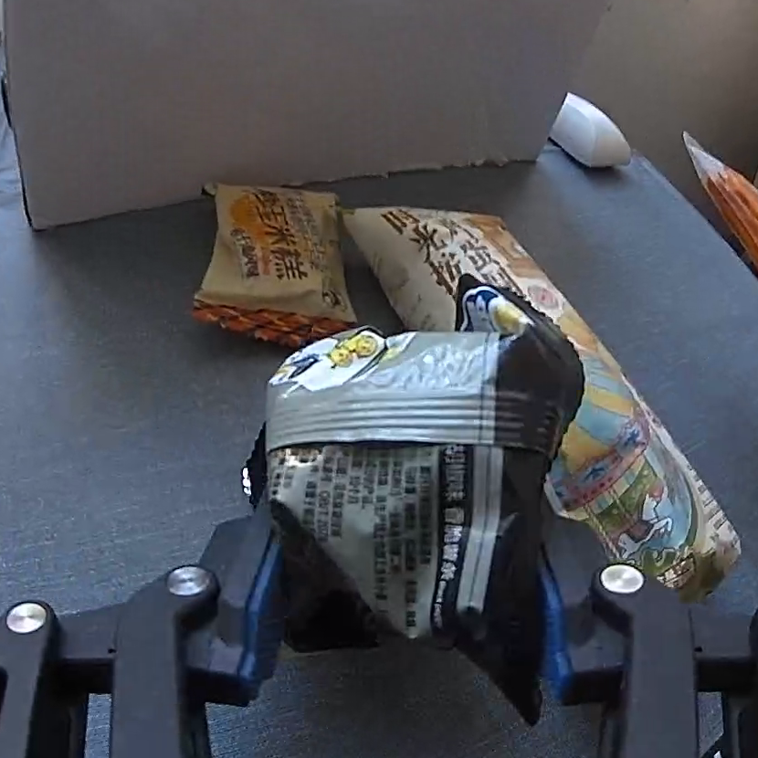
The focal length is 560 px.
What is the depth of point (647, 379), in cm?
22.9
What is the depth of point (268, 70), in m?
0.196
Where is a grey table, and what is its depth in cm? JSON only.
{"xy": [50, 382], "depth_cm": 15.2}
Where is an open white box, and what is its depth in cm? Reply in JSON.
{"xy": [278, 62], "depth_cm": 19.6}
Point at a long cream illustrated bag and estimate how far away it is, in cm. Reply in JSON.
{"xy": [598, 427], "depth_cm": 14.4}
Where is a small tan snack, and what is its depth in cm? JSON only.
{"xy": [274, 263], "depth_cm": 18.9}
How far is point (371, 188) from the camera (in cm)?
26.3
